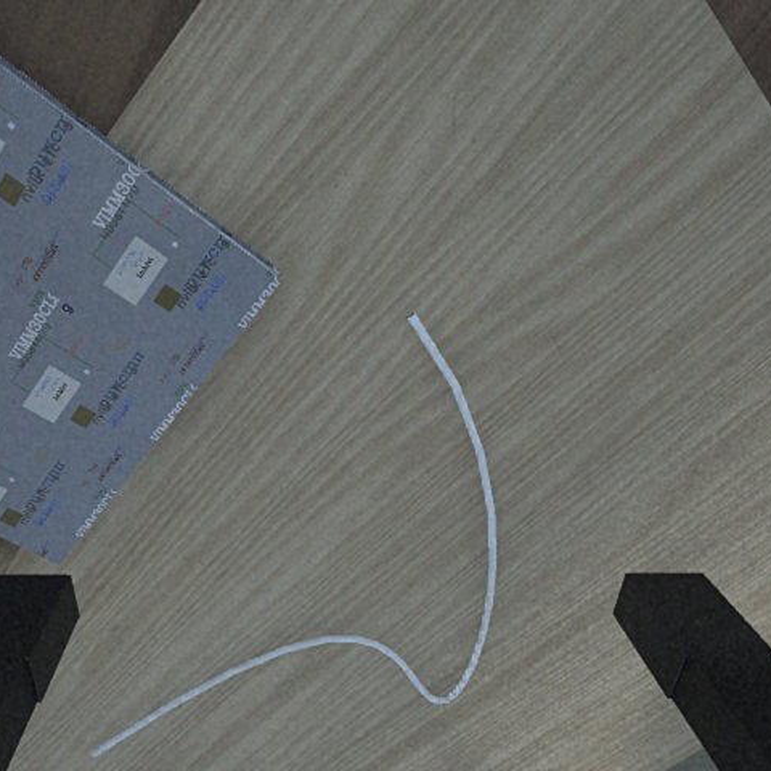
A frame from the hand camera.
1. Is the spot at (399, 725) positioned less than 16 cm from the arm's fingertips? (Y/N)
N
